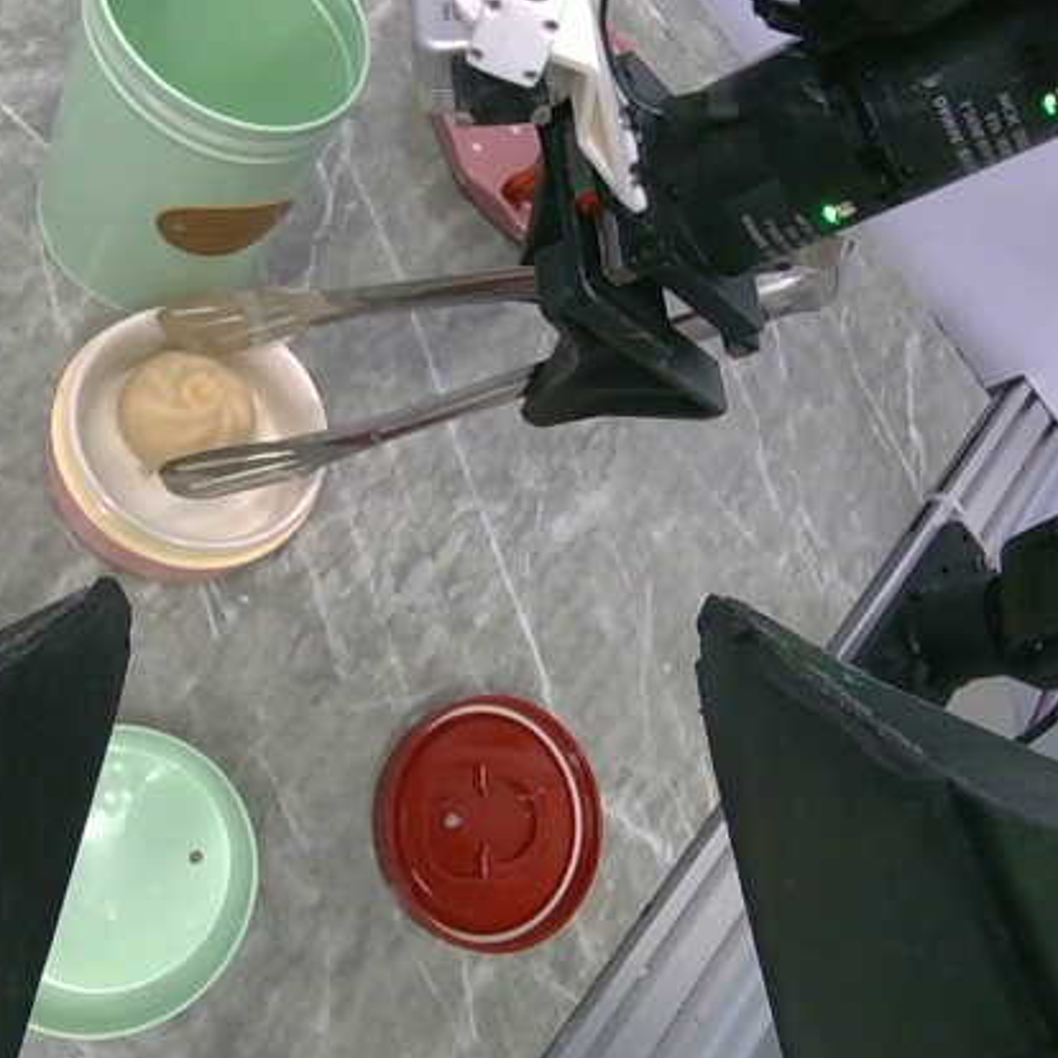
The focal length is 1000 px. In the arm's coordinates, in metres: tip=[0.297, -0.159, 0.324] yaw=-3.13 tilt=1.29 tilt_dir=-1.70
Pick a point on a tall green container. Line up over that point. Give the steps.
Tall green container: at (215, 70)
Where the gripper would land: (91, 784)
Error right in the image ≈ -0.002 m
Error up in the image ≈ 0.303 m
Image right, in the arm's axes = (cos(yaw), sin(yaw)) = (cos(-3.13), sin(-3.13)) = (-1.000, -0.012)
Image up, in the arm's axes = (-sin(yaw), cos(yaw)) = (0.012, -1.000)
Move = error right · image right + error up · image up = -0.002 · (-1.000, -0.012) + 0.303 · (0.012, -1.000) = (0.006, -0.303) m
Goal = tip + move = (0.297, -0.159) + (0.006, -0.303) = (0.303, -0.462) m
Distance to move = √(0.006² + (-0.303)²) = 0.303 m
Lined up already (within 0.02 m)? 0.303 ≥ 0.02, so no
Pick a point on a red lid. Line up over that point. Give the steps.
Red lid: at (489, 796)
Where the gripper would land: (91, 784)
Error right in the image ≈ 0.184 m
Error up in the image ≈ 0.006 m
Image right, in the arm's axes = (cos(yaw), sin(yaw)) = (cos(-3.13), sin(-3.13)) = (-1.000, -0.012)
Image up, in the arm's axes = (-sin(yaw), cos(yaw)) = (0.012, -1.000)
Move = error right · image right + error up · image up = 0.184 · (-1.000, -0.012) + 0.006 · (0.012, -1.000) = (-0.184, -0.008) m
Goal = tip + move = (0.297, -0.159) + (-0.184, -0.008) = (0.113, -0.167) m
Distance to move = √((-0.184)² + (-0.008)²) = 0.184 m
Lined up already (within 0.02 m)? 0.184 ≥ 0.02, so no
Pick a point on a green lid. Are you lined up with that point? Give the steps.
Green lid: at (164, 875)
Where the gripper would land: (91, 784)
Error right in the image ≈ 0.030 m
Error up in the image ≈ -0.034 m
Image right, in the arm's axes = (cos(yaw), sin(yaw)) = (cos(-3.13), sin(-3.13)) = (-1.000, -0.012)
Image up, in the arm's axes = (-sin(yaw), cos(yaw)) = (0.012, -1.000)
Move = error right · image right + error up · image up = 0.030 · (-1.000, -0.012) + (-0.034) · (0.012, -1.000) = (-0.030, 0.034) m
Goal = tip + move = (0.297, -0.159) + (-0.030, 0.034) = (0.267, -0.125) m
Distance to move = √((-0.030)² + 0.034²) = 0.045 m
Lined up (within 0.02 m)? 0.045 ≥ 0.02, so no
